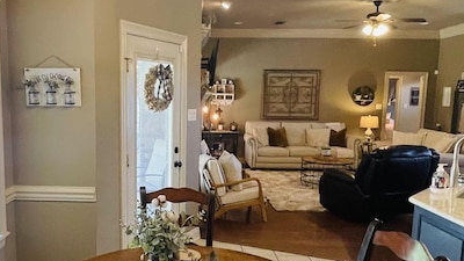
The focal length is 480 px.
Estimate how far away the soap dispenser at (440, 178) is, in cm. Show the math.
Edges: (440, 163), (434, 190)
Physical size ≈ 17.7 cm
Apparent size = sqrt((440 - 434)^2 + (190 - 163)^2) = 28 px
Distance = focal length * physical size / apparent size = 480 * 17.7 / 28 = 303.4 cm
